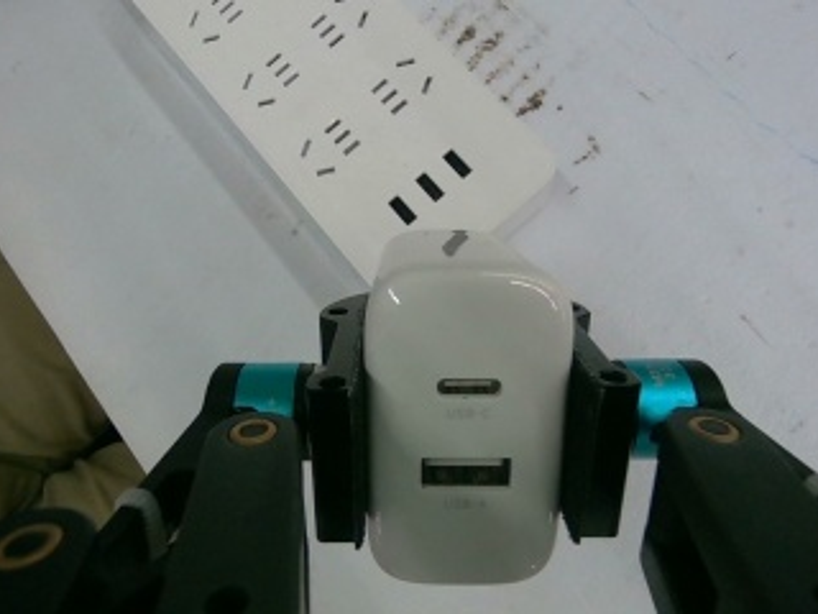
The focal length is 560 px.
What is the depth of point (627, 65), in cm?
24.1
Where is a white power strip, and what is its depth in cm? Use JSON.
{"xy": [392, 144], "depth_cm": 22.1}
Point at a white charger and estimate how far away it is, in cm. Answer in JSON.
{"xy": [469, 313], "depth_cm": 8.2}
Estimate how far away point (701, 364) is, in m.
0.089
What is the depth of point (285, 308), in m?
0.248
